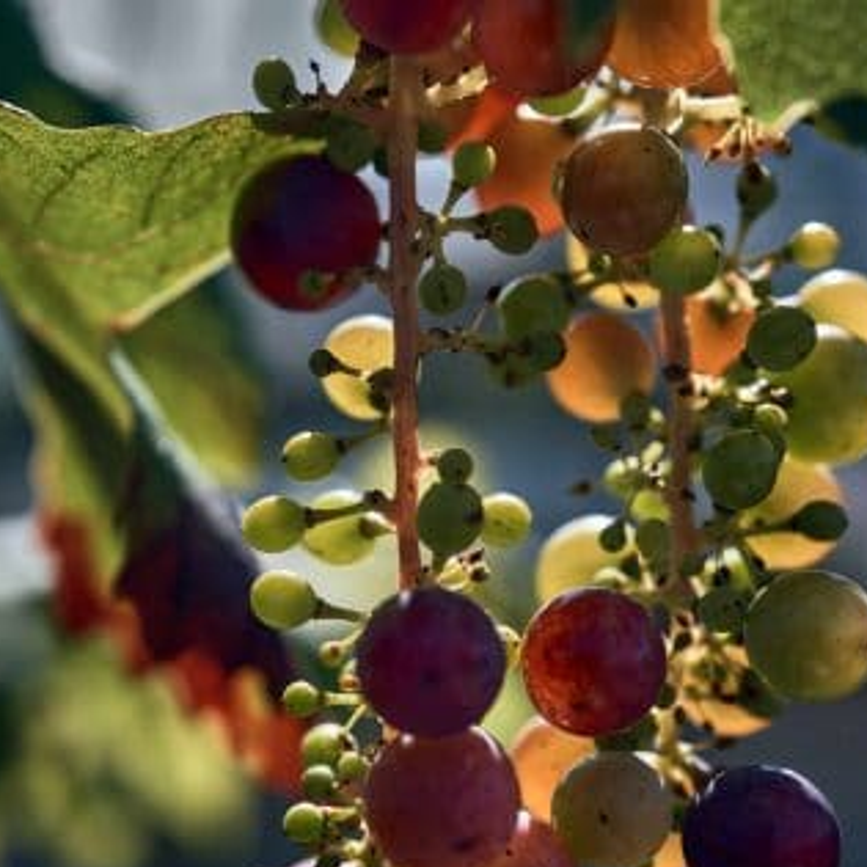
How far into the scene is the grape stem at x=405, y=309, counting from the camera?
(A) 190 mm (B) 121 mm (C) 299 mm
C
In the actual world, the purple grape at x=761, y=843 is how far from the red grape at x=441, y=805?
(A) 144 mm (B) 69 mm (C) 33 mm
C
